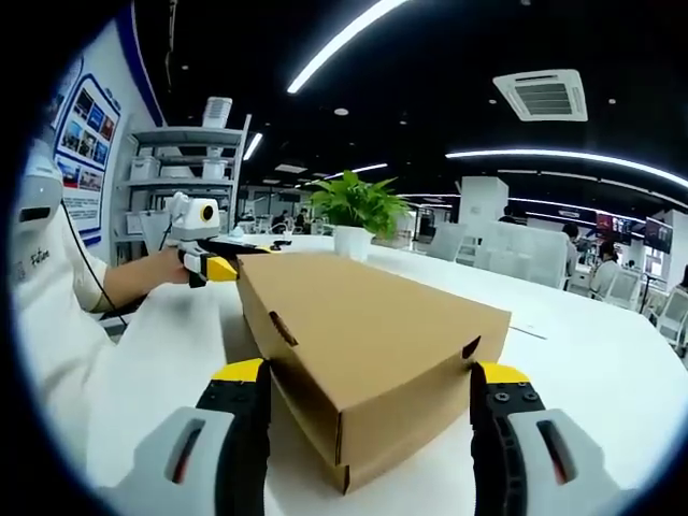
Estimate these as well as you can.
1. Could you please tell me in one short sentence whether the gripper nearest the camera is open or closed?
The gripper is open, with its two fingers spread apart.
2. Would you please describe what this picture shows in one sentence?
A fisheye view of an open-plan office shows a gripper with yellow-tipped fingers at a brown cardboard box on a white table, with a person holding another gripper-like device on the left and a potted plant behind the box.
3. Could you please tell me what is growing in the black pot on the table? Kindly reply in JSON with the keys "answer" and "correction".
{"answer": "A leafy green plant", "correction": "The pot is white, not black."}
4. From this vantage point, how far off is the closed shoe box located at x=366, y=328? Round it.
Around 5 inches.
